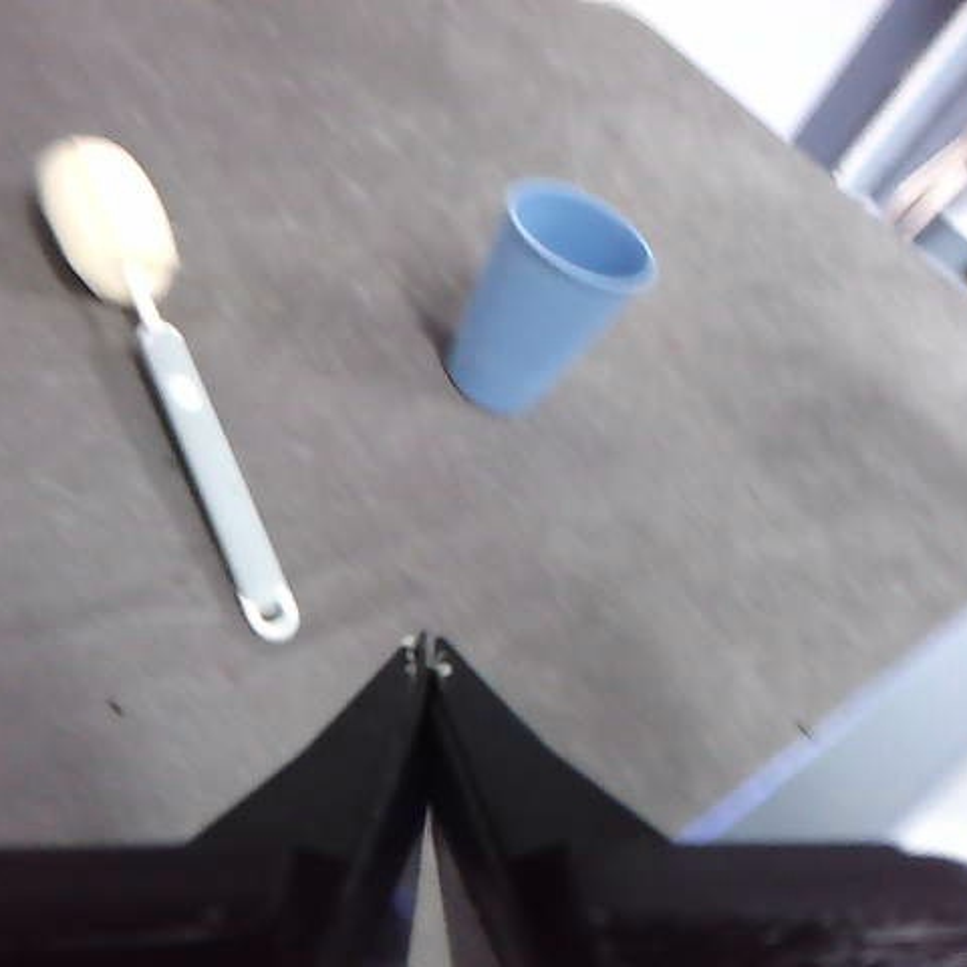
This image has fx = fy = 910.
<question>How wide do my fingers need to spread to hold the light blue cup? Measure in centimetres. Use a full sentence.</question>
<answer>Side to side, the width of the light blue cup is about 6.9 cm.</answer>
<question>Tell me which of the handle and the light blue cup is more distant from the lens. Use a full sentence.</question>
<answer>Between the handle and the light blue cup, the one lying at greater depth is the light blue cup.</answer>
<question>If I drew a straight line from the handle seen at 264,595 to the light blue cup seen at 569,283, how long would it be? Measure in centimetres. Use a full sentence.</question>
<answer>In the real scene, the handle seen at 264,595 and the light blue cup seen at 569,283 are separated by 21.3 cm, point to point.</answer>
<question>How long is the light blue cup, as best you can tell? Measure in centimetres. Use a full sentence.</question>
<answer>Judging from the image, the light blue cup is about 12.5 cm long.</answer>
